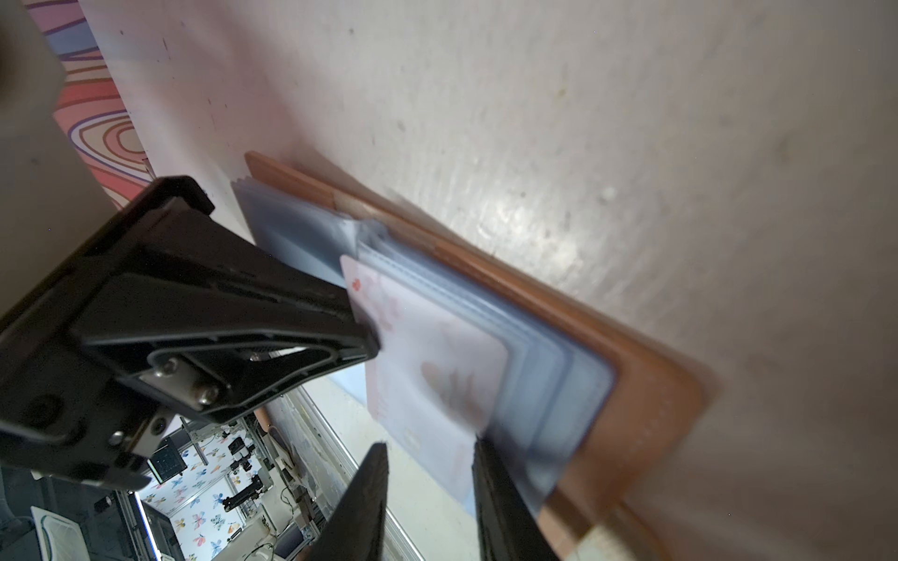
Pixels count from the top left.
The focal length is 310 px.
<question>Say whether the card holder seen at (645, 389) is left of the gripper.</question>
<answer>nope</answer>
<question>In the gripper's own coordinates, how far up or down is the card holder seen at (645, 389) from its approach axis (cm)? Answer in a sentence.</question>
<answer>For the arm to point straight at the card holder seen at (645, 389), its up/down shift in the gripper's own frame is 4.4 cm up.</answer>
